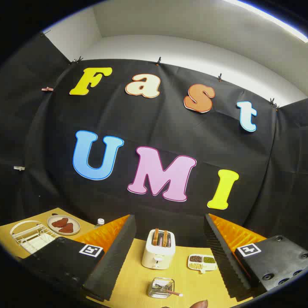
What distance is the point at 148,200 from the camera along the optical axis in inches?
29.58

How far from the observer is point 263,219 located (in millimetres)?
640

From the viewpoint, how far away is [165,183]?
0.76 m

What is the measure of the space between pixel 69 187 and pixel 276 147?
1.52 meters

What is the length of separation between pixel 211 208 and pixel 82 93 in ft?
4.13

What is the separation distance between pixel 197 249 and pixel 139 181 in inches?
22.71

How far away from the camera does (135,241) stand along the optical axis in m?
0.62

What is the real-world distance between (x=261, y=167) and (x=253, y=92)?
76.1 centimetres

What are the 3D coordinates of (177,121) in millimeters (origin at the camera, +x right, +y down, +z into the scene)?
(135, -226, 812)

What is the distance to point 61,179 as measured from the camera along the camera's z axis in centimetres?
76.3

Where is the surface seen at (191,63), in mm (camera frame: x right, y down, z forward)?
(275, -868, 904)

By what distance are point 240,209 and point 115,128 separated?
1.03 m

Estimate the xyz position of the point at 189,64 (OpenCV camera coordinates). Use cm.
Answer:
(25.5, -85.7, 90.3)

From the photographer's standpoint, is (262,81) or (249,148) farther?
(262,81)

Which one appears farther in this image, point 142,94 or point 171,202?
point 142,94

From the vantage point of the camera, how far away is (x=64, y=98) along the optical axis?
0.82 m

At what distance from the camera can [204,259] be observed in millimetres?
467

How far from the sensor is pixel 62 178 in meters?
0.76

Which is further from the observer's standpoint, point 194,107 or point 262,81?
point 262,81

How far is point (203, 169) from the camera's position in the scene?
0.78m

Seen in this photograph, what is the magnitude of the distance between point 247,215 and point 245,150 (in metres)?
0.55
